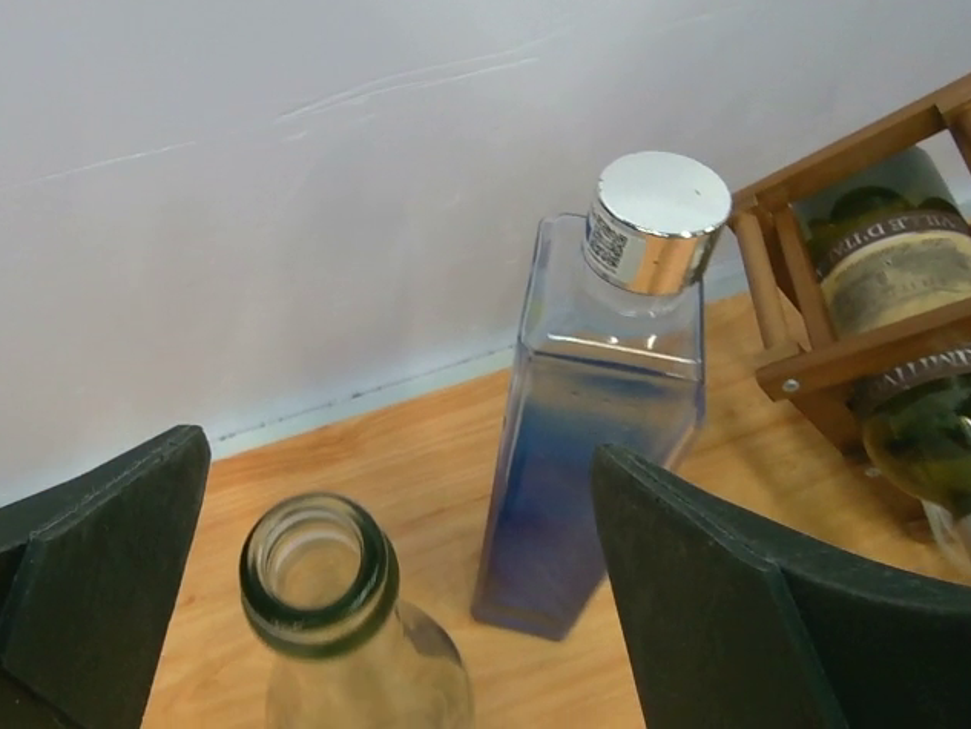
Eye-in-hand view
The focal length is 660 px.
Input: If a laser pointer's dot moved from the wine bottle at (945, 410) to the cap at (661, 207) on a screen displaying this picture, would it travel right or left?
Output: left
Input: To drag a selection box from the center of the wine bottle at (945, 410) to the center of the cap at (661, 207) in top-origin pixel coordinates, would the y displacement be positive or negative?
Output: negative
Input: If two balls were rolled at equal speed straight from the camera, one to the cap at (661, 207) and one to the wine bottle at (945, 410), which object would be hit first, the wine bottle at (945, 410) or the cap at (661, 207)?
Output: the cap
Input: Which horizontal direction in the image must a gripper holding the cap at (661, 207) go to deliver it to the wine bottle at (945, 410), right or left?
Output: right
